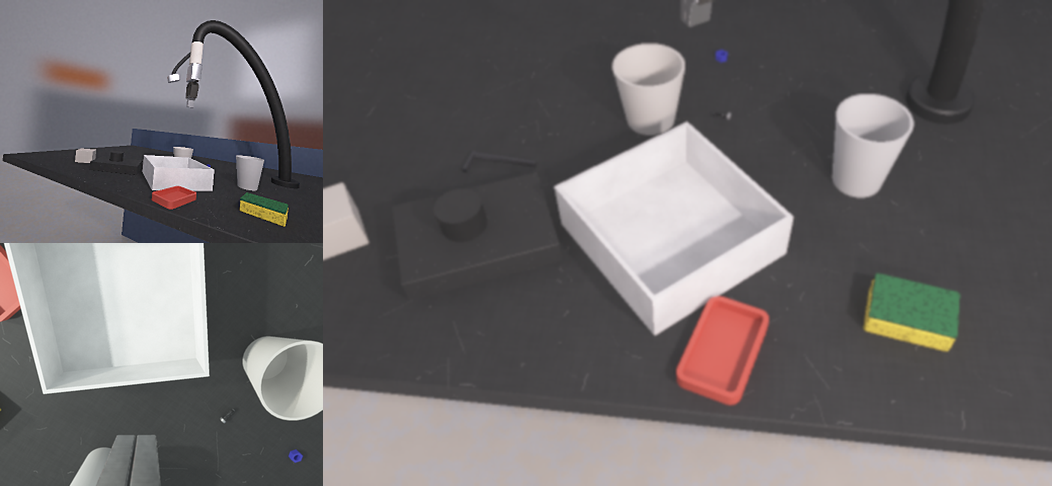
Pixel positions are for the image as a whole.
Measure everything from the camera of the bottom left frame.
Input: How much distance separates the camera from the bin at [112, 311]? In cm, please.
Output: 33.1 cm
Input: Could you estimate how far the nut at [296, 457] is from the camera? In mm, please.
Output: 410 mm
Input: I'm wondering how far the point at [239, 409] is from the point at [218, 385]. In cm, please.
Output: 5.0 cm
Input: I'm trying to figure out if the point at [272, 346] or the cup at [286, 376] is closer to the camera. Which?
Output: The point at [272, 346]
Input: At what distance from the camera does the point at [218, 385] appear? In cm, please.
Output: 37.1 cm
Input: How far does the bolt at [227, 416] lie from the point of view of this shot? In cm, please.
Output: 38.0 cm
